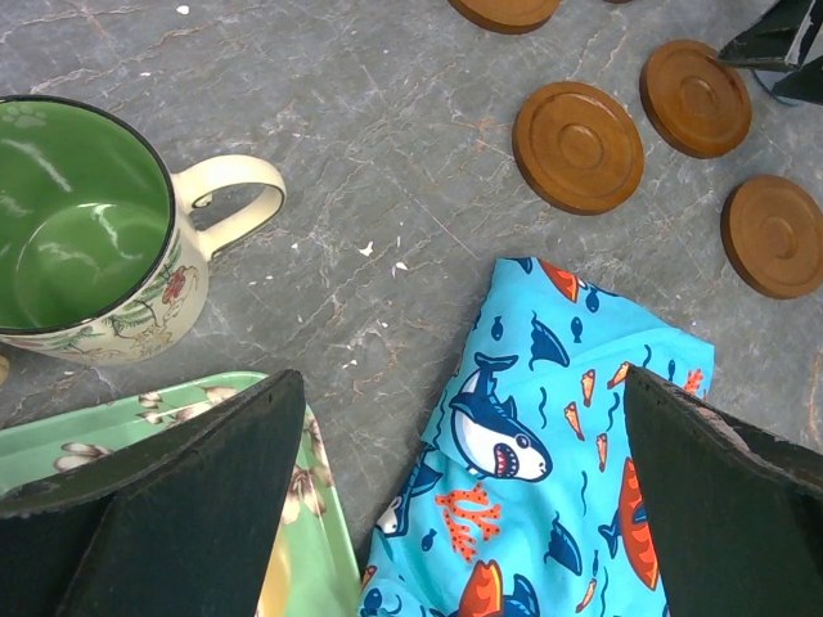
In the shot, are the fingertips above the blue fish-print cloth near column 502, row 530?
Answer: Yes.
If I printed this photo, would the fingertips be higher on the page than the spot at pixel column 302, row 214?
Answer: No.
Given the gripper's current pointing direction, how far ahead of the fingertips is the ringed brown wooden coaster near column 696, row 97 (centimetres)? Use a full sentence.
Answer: The along-axis distance from the fingertips to the ringed brown wooden coaster near column 696, row 97 works out to 36.9 centimetres.
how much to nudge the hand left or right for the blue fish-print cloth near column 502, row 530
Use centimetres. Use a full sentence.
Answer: The off-center distance of the blue fish-print cloth near column 502, row 530 from the gripper centerline is 2.2 centimetres right.
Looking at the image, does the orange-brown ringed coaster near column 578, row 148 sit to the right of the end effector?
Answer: Yes
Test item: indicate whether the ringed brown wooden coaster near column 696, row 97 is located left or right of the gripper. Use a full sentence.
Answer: The ringed brown wooden coaster near column 696, row 97 is positioned to the gripper's right.
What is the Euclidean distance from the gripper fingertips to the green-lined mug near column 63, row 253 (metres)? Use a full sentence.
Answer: From the end effector fingertips to the green-lined mug near column 63, row 253 it is 0.281 metres.
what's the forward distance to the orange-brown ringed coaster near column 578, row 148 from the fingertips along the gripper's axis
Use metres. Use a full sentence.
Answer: Projected onto the approach axis, the distance from the fingertips to the orange-brown ringed coaster near column 578, row 148 comes to 0.291 metres.
